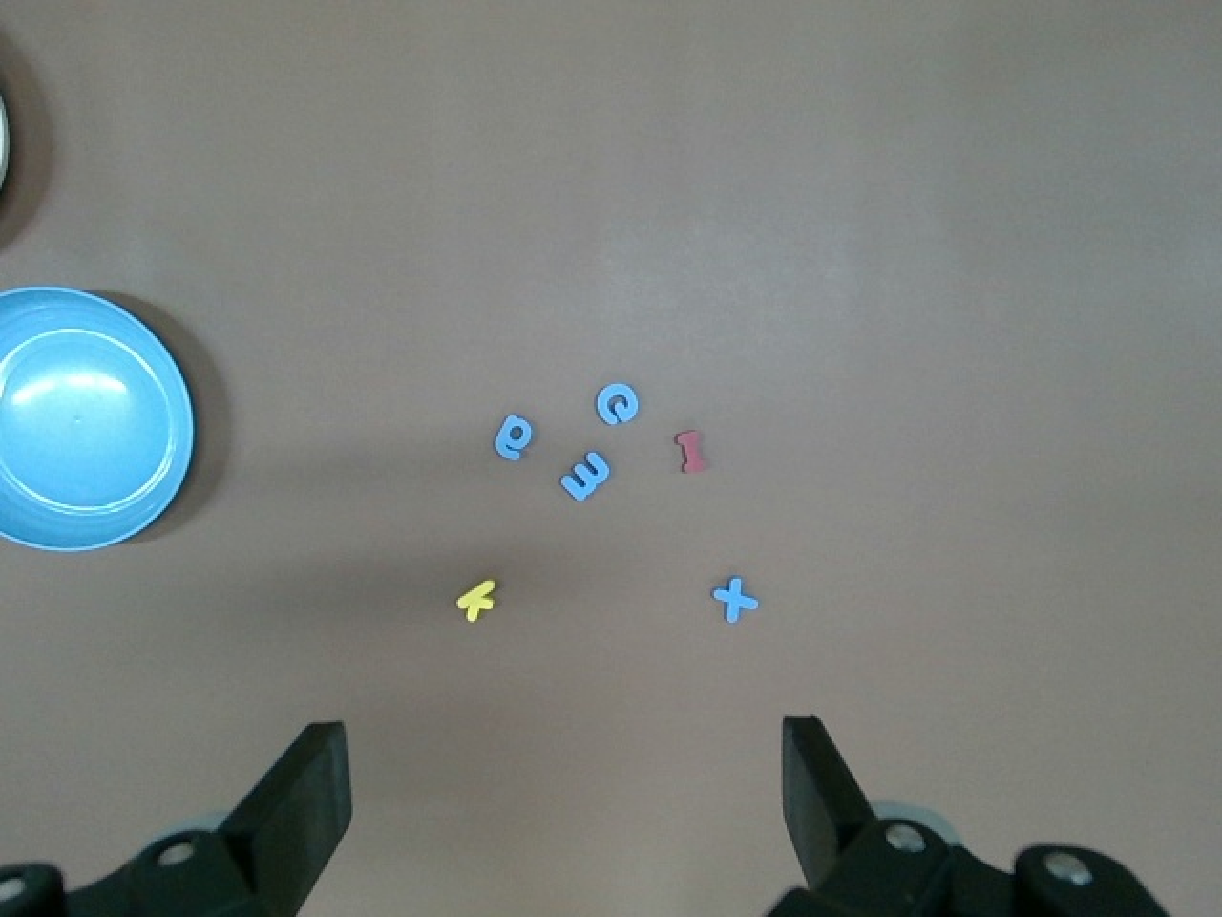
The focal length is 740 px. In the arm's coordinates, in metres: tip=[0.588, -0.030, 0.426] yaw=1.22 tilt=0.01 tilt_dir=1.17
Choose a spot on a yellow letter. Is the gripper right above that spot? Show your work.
Yellow letter: at (476, 602)
Going straight down, the gripper lands at: (590, 475)
Error right in the image ≈ -0.092 m
Error up in the image ≈ -0.101 m
Image right, in the arm's axes = (cos(yaw), sin(yaw)) = (cos(1.22), sin(1.22)) = (0.344, 0.939)
Image up, in the arm's axes = (-sin(yaw), cos(yaw)) = (-0.939, 0.344)
Move = error right * image right + error up * image up = -0.092 * (0.344, 0.939) + (-0.101) * (-0.939, 0.344) = (0.063, -0.121) m
New position = tip + move = (0.588, -0.030) + (0.063, -0.121) = (0.651, -0.151) m
Length of the move = sqrt(0.063^2 + (-0.121)^2) = 0.136 m
Lined up (within 0.02 m)? 0.136 >= 0.02, so no
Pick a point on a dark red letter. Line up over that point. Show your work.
Dark red letter: at (694, 453)
Going straight down, the gripper lands at: (590, 475)
Error right in the image ≈ 0.083 m
Error up in the image ≈ 0.015 m
Image right, in the arm's axes = (cos(yaw), sin(yaw)) = (cos(1.22), sin(1.22)) = (0.344, 0.939)
Image up, in the arm's axes = (-sin(yaw), cos(yaw)) = (-0.939, 0.344)
Move = error right * image right + error up * image up = 0.083 * (0.344, 0.939) + 0.015 * (-0.939, 0.344) = (0.014, 0.083) m
New position = tip + move = (0.588, -0.030) + (0.014, 0.083) = (0.602, 0.053) m
Length of the move = sqrt(0.014^2 + 0.083^2) = 0.084 m
Lined up to begin with (within 0.02 m)? 0.084 >= 0.02, so no
